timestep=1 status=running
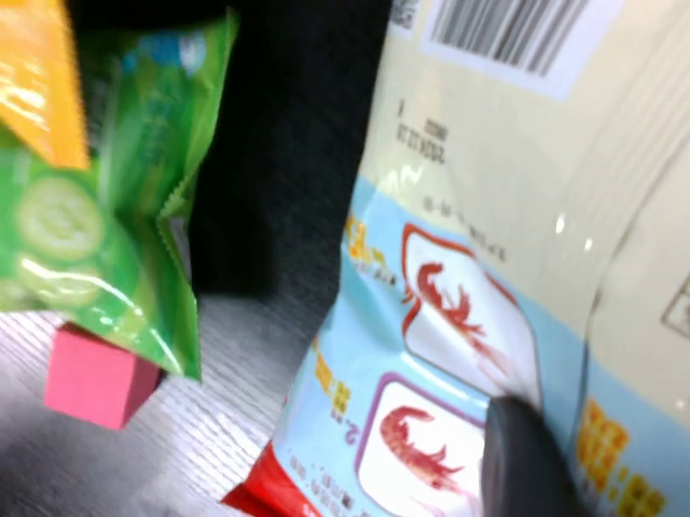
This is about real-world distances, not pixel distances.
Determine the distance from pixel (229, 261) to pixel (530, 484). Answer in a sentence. From pixel (229, 261) to pixel (530, 484) it is 18.7 centimetres.
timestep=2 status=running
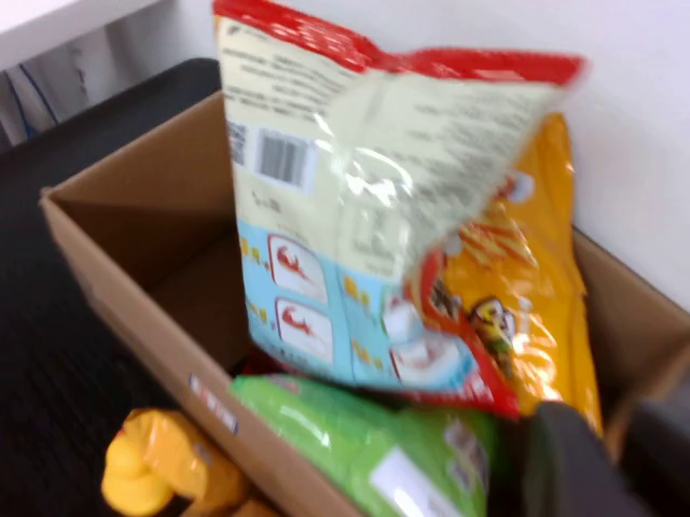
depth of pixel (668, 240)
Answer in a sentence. The range from the camera to pixel (668, 240) is 36.4 centimetres.
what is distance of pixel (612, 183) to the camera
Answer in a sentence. The camera sees pixel (612, 183) at a depth of 37.2 centimetres.
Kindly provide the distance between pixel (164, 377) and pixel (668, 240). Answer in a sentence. The distance separating pixel (164, 377) and pixel (668, 240) is roughly 31.7 centimetres.
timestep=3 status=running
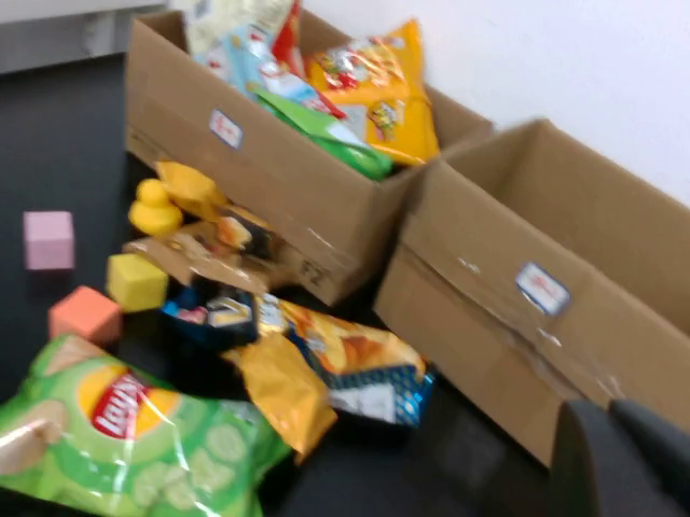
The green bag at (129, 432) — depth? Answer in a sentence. The camera is separated from the green bag at (129, 432) by 38.9 centimetres.
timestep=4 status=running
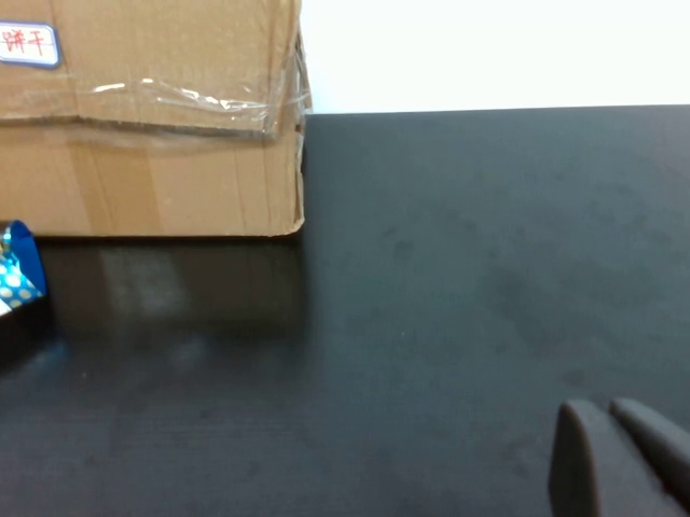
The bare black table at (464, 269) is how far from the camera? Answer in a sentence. The bare black table at (464, 269) is at a depth of 44.1 centimetres.
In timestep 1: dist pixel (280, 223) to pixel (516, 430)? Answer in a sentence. As the crow flies, pixel (280, 223) to pixel (516, 430) is 16.4 centimetres.
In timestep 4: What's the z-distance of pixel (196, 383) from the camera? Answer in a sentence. Along the camera's viewing axis, pixel (196, 383) is 35.8 centimetres out.
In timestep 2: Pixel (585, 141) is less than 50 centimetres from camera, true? Yes
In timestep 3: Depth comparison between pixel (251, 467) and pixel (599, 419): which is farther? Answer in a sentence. In terms of distance to the camera, between pixel (251, 467) and pixel (599, 419) the larger belongs to pixel (251, 467).
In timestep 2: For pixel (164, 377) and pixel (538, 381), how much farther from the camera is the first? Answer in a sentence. Relative to the camera, pixel (164, 377) is deeper than pixel (538, 381) by 7.0 centimetres.
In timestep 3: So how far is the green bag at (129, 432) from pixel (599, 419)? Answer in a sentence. distance from the green bag at (129, 432) to pixel (599, 419) is roughly 33.7 centimetres
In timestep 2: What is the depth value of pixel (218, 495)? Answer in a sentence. The camera's distance to pixel (218, 495) comes out to 39.6 centimetres.
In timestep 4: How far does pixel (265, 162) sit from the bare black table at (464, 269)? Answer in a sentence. The Euclidean distance from the bare black table at (464, 269) to pixel (265, 162) measures 15.0 centimetres.
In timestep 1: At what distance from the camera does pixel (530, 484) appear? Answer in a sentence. The z-distance from the camera to pixel (530, 484) is 8.6 centimetres.
